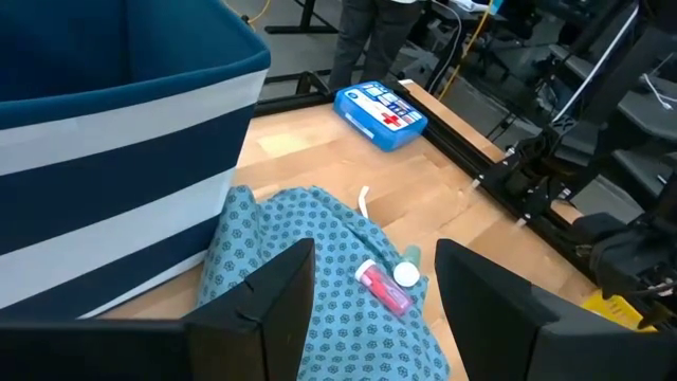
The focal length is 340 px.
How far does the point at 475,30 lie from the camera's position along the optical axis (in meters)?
2.440

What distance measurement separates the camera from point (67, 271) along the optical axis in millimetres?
231

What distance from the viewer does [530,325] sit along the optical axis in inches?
2.39

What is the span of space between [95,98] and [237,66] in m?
0.075

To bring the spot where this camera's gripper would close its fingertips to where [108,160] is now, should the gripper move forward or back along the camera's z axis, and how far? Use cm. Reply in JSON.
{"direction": "forward", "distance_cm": 7.1}

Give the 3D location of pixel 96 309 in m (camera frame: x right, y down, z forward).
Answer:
(-0.217, 0.102, 0.300)

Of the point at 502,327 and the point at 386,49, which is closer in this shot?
the point at 502,327

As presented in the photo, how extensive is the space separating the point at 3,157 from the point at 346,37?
2079mm

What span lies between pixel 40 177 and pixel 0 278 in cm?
8.4

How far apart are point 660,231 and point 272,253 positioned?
453 millimetres

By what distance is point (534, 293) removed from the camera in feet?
0.232

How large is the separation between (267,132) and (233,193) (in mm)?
253

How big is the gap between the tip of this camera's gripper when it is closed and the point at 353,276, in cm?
28.6

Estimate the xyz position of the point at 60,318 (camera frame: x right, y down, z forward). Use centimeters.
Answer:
(-22.3, 9.9, 26.9)

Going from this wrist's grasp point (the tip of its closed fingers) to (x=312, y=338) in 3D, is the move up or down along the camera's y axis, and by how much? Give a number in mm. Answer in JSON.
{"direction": "down", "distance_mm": 124}

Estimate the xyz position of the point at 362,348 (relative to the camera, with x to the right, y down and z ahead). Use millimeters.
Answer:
(20, 147, 323)

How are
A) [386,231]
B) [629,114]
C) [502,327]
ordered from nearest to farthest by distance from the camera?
1. [502,327]
2. [386,231]
3. [629,114]

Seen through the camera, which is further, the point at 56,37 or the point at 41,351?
the point at 56,37

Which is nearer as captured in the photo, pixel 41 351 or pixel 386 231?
pixel 41 351

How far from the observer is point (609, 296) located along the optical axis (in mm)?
447

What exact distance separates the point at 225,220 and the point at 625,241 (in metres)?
0.464

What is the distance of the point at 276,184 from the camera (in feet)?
1.667

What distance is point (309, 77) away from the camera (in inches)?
29.05

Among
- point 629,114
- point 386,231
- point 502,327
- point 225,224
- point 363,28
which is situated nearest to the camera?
point 502,327

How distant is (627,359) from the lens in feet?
0.141

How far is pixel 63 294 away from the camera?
0.814 feet

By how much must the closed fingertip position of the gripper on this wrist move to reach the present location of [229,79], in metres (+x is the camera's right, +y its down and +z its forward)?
(-0.076, -0.085, 0.089)
